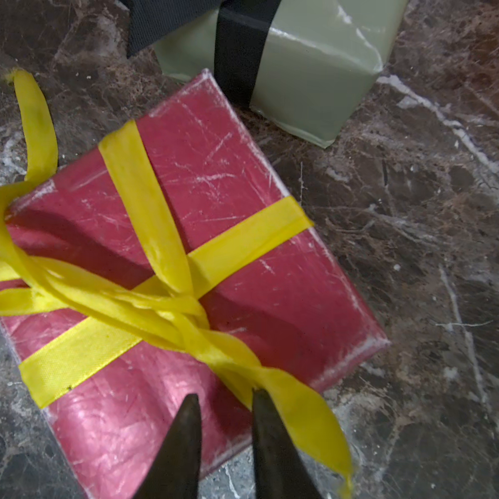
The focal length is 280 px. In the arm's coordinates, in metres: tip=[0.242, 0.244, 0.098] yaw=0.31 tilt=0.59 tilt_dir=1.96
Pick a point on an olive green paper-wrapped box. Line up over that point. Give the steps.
Olive green paper-wrapped box: at (328, 38)
Where the gripper would land: (228, 395)
Error right in the picture ≈ 0.044 m
Error up in the picture ≈ 0.140 m
Picture right, in the arm's axes = (cos(yaw), sin(yaw)) = (cos(0.31), sin(0.31)) = (0.952, 0.305)
Picture up, in the arm's axes = (-sin(yaw), cos(yaw)) = (-0.305, 0.952)
Move = error right · picture right + error up · picture up = 0.044 · (0.952, 0.305) + 0.140 · (-0.305, 0.952) = (-0.001, 0.147) m
Target = tip + move = (0.242, 0.244) + (-0.001, 0.147) = (0.241, 0.391) m
Distance to move = √((-0.001)² + 0.147²) = 0.147 m
Lined up to begin with (within 0.02 m)? 0.147 ≥ 0.02, so no
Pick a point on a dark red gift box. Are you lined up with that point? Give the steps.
Dark red gift box: at (289, 304)
Where the gripper would land: (228, 395)
Error right in the picture ≈ 0.024 m
Error up in the picture ≈ 0.031 m
Picture right, in the arm's axes = (cos(yaw), sin(yaw)) = (cos(0.31), sin(0.31)) = (0.952, 0.305)
Picture up, in the arm's axes = (-sin(yaw), cos(yaw)) = (-0.305, 0.952)
Move = error right · picture right + error up · picture up = 0.024 · (0.952, 0.305) + 0.031 · (-0.305, 0.952) = (0.013, 0.037) m
Target = tip + move = (0.242, 0.244) + (0.013, 0.037) = (0.255, 0.281) m
Distance to move = √(0.013² + 0.037²) = 0.039 m
Lined up (within 0.02 m)? 0.039 ≥ 0.02, so no
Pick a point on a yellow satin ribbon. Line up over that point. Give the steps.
Yellow satin ribbon: at (156, 314)
Where the gripper would land: (228, 395)
Error right in the picture ≈ -0.027 m
Error up in the picture ≈ 0.028 m
Picture right, in the arm's axes = (cos(yaw), sin(yaw)) = (cos(0.31), sin(0.31)) = (0.952, 0.305)
Picture up, in the arm's axes = (-sin(yaw), cos(yaw)) = (-0.305, 0.952)
Move = error right · picture right + error up · picture up = -0.027 · (0.952, 0.305) + 0.028 · (-0.305, 0.952) = (-0.034, 0.018) m
Target = tip + move = (0.242, 0.244) + (-0.034, 0.018) = (0.208, 0.262) m
Distance to move = √((-0.034)² + 0.018²) = 0.038 m
Lined up to begin with (within 0.02 m)? 0.038 ≥ 0.02, so no
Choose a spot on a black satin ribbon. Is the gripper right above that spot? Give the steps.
Black satin ribbon: at (231, 75)
Where the gripper would land: (228, 395)
Error right in the picture ≈ 0.000 m
Error up in the picture ≈ 0.149 m
Picture right, in the arm's axes = (cos(yaw), sin(yaw)) = (cos(0.31), sin(0.31)) = (0.952, 0.305)
Picture up, in the arm's axes = (-sin(yaw), cos(yaw)) = (-0.305, 0.952)
Move = error right · picture right + error up · picture up = 0.000 · (0.952, 0.305) + 0.149 · (-0.305, 0.952) = (-0.045, 0.142) m
Target = tip + move = (0.242, 0.244) + (-0.045, 0.142) = (0.197, 0.386) m
Distance to move = √((-0.045)² + 0.142²) = 0.149 m
Lined up (within 0.02 m)? 0.149 ≥ 0.02, so no
